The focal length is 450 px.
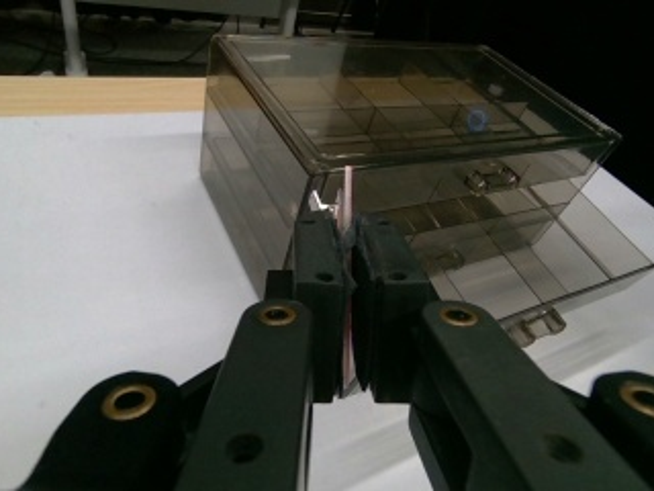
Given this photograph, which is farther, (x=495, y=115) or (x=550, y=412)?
(x=495, y=115)

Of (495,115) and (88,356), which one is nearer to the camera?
(88,356)

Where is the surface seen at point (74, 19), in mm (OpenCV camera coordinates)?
(-767, -687, 1311)

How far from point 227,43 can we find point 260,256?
0.122 m

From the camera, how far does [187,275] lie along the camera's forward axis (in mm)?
257

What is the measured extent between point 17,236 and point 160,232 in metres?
0.077

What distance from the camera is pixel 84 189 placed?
11.06 inches

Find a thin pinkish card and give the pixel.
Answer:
(348,219)

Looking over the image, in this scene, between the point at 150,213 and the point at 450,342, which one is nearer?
the point at 450,342

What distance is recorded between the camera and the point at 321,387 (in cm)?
8.4

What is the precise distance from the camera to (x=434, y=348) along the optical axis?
0.230ft

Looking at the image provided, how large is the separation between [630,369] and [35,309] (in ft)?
1.179

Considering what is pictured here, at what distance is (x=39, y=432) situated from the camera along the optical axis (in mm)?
180

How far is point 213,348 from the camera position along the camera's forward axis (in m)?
0.228

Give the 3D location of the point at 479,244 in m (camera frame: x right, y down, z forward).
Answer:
(0.105, -0.001, 0.312)

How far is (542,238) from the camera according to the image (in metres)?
0.377

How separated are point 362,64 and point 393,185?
132 mm

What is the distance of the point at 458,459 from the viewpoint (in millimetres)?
68
